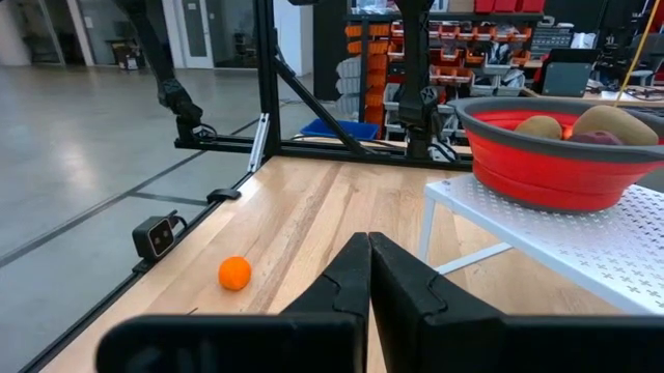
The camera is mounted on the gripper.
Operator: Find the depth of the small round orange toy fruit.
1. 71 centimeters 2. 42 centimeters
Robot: 2
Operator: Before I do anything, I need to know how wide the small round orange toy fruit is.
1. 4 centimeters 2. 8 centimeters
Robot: 1
